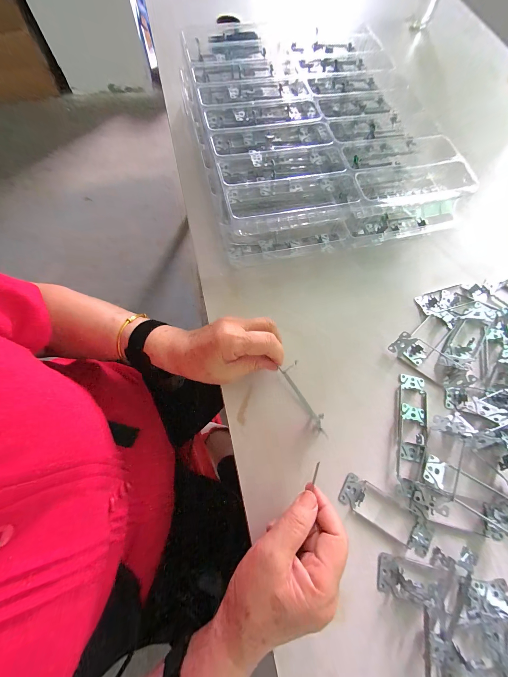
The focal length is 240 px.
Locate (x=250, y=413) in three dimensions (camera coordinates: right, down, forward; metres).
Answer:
(-0.005, 0.094, 0.304)

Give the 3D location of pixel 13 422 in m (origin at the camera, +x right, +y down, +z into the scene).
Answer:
(-0.163, 0.057, 0.163)

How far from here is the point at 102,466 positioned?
0.209 meters

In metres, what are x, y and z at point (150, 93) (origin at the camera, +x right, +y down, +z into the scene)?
(-0.707, -1.674, 1.640)

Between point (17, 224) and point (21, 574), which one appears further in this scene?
point (17, 224)

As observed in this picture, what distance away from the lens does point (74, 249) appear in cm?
140.2

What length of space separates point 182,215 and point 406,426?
1.443 metres

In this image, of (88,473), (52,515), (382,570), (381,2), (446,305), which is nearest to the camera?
(52,515)

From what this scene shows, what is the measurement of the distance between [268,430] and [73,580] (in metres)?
0.202

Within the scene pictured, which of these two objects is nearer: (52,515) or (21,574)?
(21,574)

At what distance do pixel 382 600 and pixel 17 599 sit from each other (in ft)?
1.039

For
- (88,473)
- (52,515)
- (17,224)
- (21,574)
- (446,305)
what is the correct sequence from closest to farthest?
1. (21,574)
2. (52,515)
3. (88,473)
4. (446,305)
5. (17,224)

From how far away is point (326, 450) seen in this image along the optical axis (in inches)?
11.51

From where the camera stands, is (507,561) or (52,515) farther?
(507,561)

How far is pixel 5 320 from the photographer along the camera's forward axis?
220mm

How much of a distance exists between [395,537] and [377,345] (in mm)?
224

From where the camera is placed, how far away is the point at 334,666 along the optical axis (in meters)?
0.234

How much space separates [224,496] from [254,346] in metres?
0.351

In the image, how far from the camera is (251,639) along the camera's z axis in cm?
18.4

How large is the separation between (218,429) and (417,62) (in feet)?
3.909

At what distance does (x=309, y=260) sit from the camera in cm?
35.0

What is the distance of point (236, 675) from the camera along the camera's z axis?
0.182 m

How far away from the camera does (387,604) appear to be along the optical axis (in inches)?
9.76
